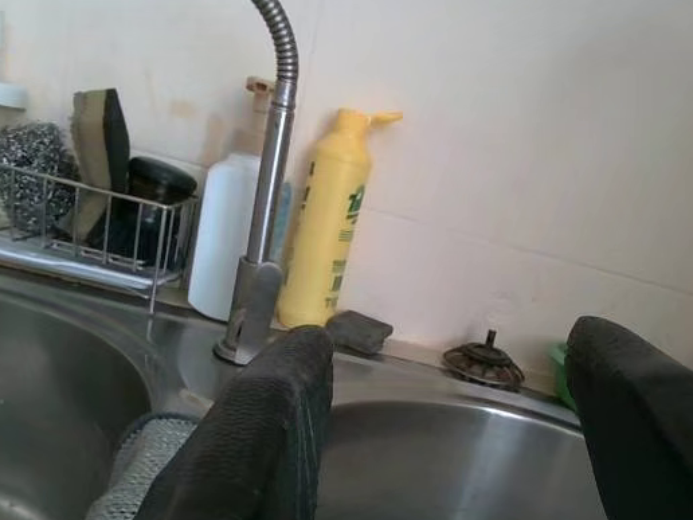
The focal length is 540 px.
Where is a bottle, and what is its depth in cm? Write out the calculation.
Location: (231, 180)
Edges: (208, 316), (249, 78)
Size in pixels = √((249 - 208)² + (316 - 78)²) = 242 px
Real size ≈ 19.2 cm
Depth = focal length · real size / size in pixels = 540 · 19.2 / 242 = 42.8 cm
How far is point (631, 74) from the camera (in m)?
0.49
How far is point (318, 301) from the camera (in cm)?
46.7
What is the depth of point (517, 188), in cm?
50.7
